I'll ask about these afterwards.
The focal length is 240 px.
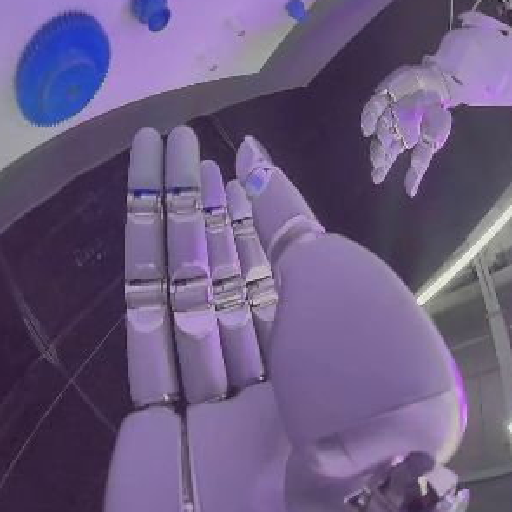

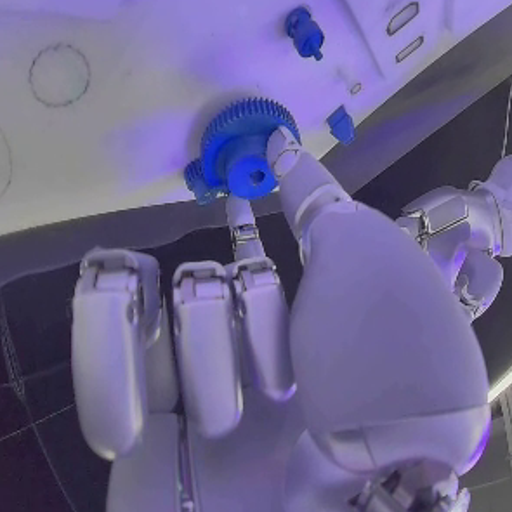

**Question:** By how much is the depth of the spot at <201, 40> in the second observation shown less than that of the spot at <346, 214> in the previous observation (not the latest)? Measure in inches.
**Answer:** 38.9 inches

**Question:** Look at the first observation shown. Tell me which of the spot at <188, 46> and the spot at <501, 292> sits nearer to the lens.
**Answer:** The spot at <188, 46>

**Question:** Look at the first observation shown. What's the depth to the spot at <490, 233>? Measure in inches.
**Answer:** 60.6 inches

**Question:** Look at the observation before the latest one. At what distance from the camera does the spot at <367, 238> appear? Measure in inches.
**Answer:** 42.8 inches

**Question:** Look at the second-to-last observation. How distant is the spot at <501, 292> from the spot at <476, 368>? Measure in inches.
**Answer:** 34.0 inches

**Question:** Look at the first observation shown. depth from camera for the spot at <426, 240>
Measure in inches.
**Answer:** 40.4 inches

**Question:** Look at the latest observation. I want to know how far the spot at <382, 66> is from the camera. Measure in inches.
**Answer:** 5.1 inches

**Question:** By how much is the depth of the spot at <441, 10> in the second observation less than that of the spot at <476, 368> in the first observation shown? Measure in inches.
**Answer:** 68.6 inches

